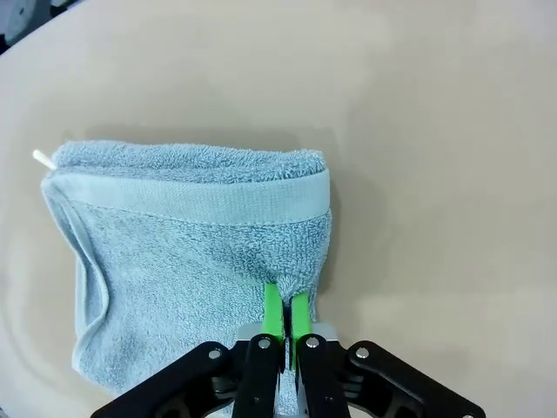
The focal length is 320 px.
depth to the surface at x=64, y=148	0.15 m
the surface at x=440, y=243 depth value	0.15 m
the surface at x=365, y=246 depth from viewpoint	0.16 m
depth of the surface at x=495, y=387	0.15 m
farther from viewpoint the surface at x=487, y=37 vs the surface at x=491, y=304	The surface at x=491, y=304
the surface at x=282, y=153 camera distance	0.13 m
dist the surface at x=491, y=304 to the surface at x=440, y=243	0.05 m
